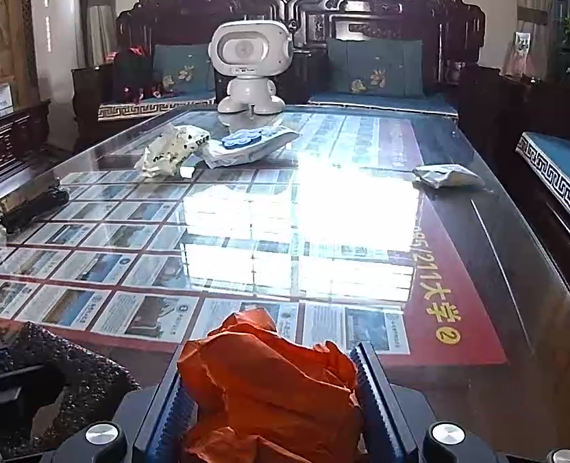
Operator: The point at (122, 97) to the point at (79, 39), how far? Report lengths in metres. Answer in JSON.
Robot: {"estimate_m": 0.74}
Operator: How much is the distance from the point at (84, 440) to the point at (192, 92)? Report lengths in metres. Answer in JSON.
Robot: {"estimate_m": 2.39}
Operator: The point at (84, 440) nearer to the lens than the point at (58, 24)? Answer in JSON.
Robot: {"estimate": true}
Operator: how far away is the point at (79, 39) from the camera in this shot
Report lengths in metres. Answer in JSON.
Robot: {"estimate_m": 2.32}
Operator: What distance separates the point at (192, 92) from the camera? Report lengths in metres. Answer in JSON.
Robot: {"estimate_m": 2.26}
